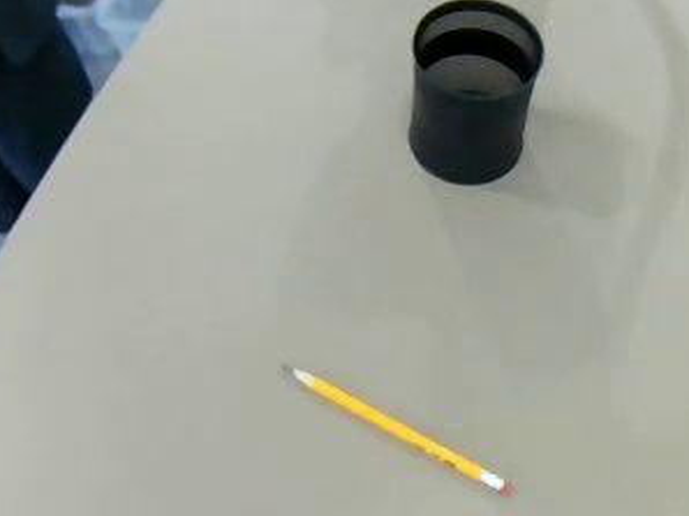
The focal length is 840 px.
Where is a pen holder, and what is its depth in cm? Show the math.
Position in the image: (477, 54)
Endpoints: (473, 184), (478, 1)
Apparent size = sqrt((478 - 473)^2 + (184 - 1)^2) = 183 px
Real size ≈ 12.5 cm
Distance from the camera = focal length * real size / apparent size = 840 * 12.5 / 183 = 57.4 cm
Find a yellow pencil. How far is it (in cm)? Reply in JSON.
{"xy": [313, 382], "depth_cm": 52.1}
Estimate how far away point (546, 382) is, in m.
0.525
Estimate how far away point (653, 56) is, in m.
0.619
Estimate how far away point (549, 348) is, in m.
0.533
